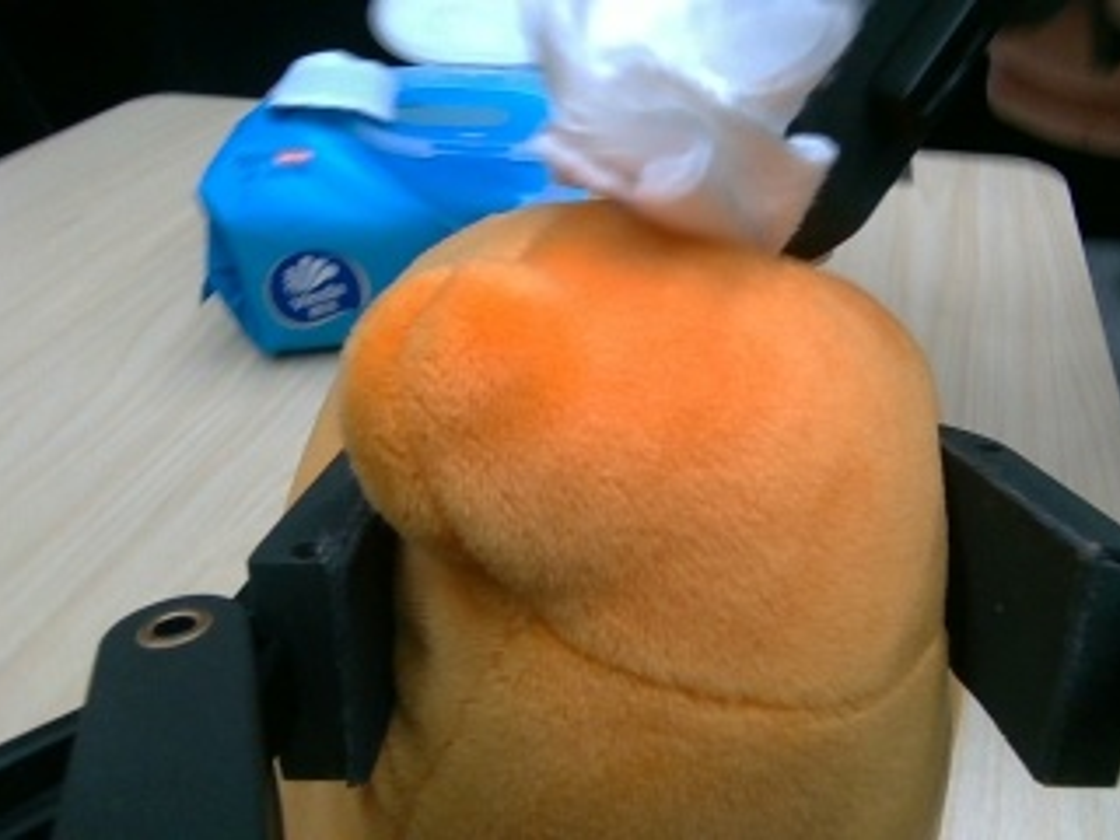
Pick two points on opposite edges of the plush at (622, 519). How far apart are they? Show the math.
Physical span ≈ 5.6 cm
Opposite edges: (382, 517), (942, 523)
Span in the image = √((942 − 382)² + (523 − 517)²) = 560 px
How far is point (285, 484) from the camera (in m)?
0.244
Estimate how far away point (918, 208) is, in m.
0.362
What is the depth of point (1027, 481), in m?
0.082
